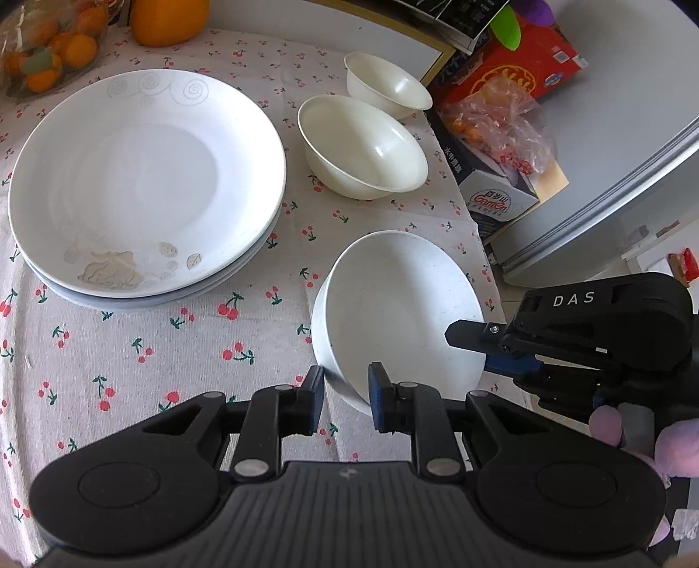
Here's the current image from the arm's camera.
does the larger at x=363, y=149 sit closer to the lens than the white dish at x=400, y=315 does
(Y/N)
N
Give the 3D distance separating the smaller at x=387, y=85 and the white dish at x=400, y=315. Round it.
My estimate is 0.32 m.
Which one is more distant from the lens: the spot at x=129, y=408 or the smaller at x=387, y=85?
The smaller at x=387, y=85 is farther.
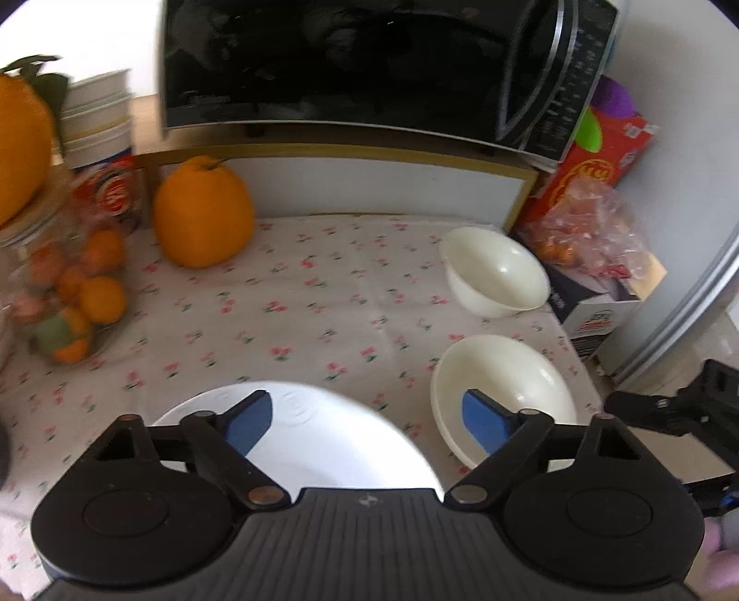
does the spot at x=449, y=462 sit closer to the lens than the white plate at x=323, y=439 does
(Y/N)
N
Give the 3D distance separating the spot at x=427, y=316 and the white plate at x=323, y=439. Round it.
My estimate is 0.16 m.
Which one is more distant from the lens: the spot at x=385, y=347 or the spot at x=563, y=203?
The spot at x=563, y=203 is farther.
